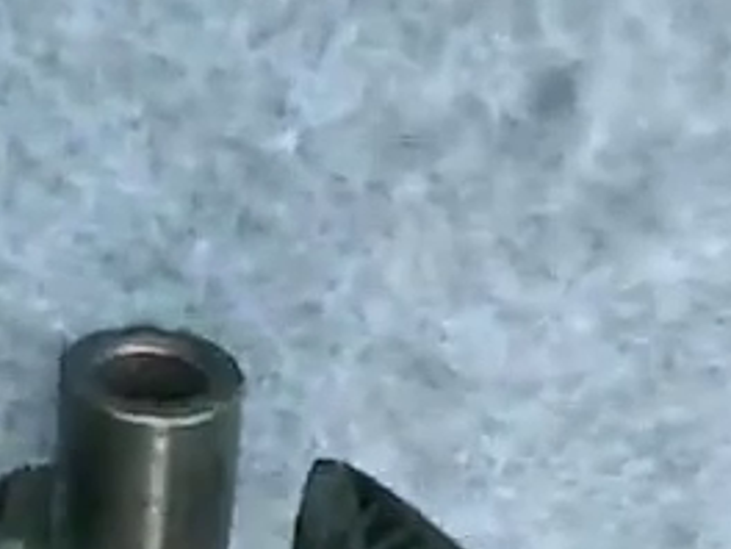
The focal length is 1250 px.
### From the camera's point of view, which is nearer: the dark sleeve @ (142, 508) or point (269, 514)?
The dark sleeve @ (142, 508)

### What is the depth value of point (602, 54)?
117 millimetres

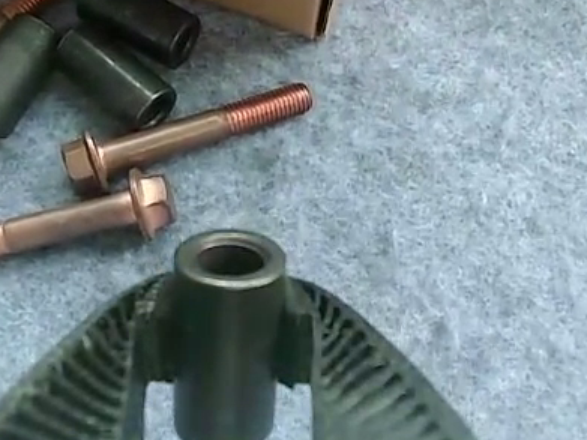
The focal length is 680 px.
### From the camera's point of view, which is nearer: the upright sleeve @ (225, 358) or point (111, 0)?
The upright sleeve @ (225, 358)

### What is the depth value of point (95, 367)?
100 millimetres

